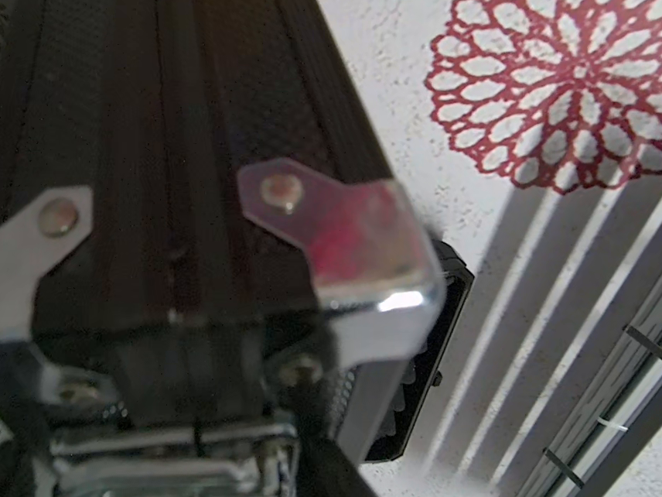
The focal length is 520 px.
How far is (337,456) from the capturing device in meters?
0.08

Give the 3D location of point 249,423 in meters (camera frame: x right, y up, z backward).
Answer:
(-0.013, -0.024, -0.080)

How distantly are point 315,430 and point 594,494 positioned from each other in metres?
0.51

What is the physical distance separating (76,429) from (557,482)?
0.54m

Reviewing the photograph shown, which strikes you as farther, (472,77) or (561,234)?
(561,234)

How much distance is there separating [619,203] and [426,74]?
179 mm

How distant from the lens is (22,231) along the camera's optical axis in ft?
0.20

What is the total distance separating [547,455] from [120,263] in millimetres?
546

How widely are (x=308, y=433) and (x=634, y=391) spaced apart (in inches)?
17.13

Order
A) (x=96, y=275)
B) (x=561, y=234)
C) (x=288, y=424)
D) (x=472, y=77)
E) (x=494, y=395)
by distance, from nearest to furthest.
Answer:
(x=96, y=275)
(x=288, y=424)
(x=472, y=77)
(x=561, y=234)
(x=494, y=395)

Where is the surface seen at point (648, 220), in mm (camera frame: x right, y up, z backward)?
(238, 27, -501)

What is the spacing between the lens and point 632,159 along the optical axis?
470 millimetres

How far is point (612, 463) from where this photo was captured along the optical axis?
0.50 metres

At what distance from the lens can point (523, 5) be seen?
404mm

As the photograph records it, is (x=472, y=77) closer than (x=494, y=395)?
Yes

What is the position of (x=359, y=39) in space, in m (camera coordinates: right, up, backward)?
(0.021, 0.160, -0.430)

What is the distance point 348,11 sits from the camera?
416mm

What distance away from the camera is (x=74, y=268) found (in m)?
0.06

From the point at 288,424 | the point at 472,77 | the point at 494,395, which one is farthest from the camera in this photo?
the point at 494,395

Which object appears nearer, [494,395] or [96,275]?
[96,275]

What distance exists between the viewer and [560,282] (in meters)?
0.55

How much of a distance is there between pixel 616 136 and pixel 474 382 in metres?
0.30

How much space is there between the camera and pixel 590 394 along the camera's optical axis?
49.0 centimetres
